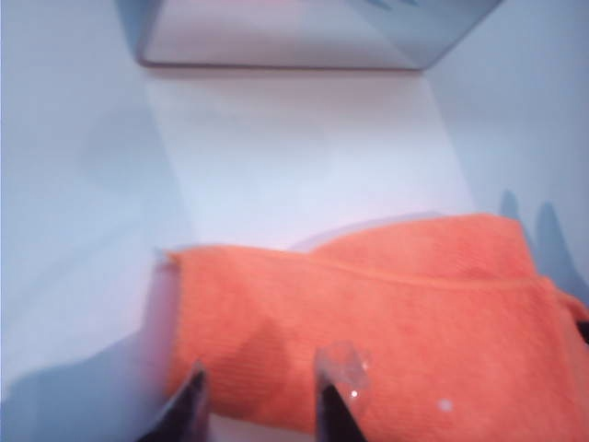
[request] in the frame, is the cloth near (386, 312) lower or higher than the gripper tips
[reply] higher
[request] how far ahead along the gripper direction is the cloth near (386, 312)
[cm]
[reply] about 6.0 cm
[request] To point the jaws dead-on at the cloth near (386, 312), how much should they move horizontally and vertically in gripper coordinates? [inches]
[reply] 1.6 in right / 1.2 in down
